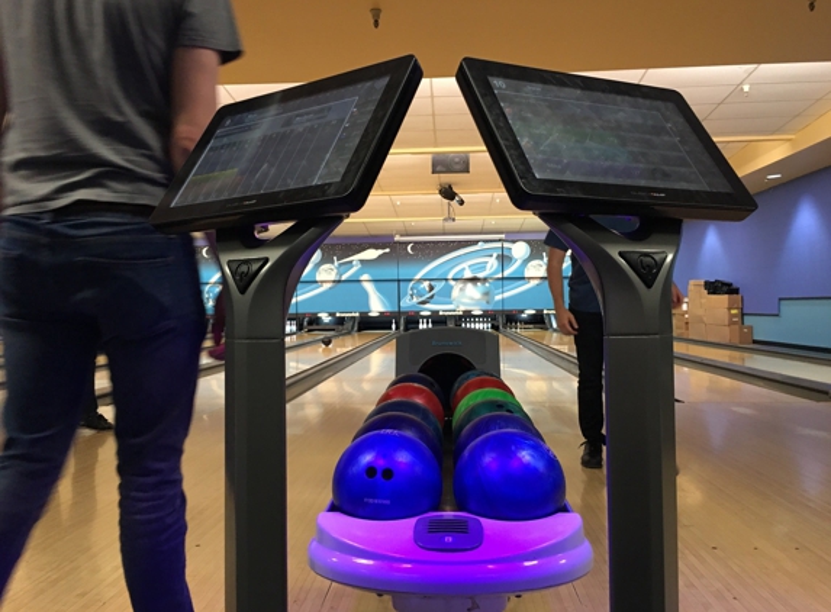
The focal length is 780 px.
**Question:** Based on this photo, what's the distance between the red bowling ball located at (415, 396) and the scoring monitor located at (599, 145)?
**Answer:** Roughly 1.24 m.

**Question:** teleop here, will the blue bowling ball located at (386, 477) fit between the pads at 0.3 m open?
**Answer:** yes

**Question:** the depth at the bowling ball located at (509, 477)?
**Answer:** Roughly 1.54 m.

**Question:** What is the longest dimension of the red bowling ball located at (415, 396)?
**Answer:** 0.19 m, roughly.

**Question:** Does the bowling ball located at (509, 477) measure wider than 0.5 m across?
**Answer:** no

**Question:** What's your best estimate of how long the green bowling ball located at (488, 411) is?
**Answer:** close to 0.20 m

